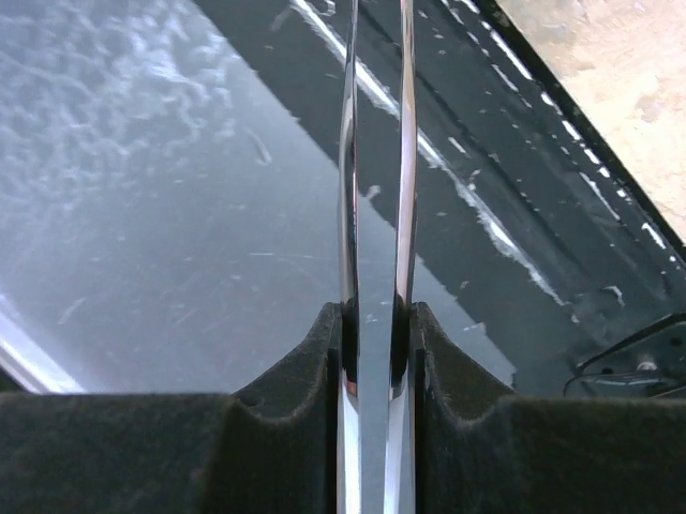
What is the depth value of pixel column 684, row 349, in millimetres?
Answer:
Roughly 238 mm.
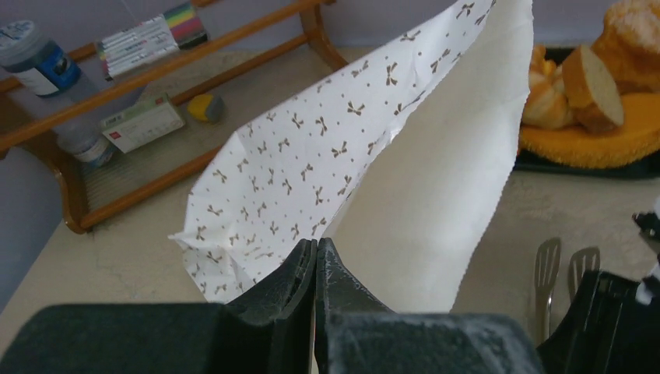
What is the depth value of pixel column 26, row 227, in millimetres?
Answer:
Roughly 506 mm.
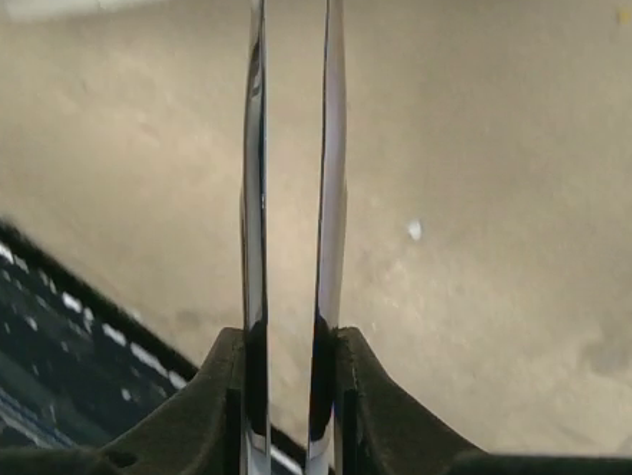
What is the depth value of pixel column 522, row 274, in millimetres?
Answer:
Roughly 209 mm.
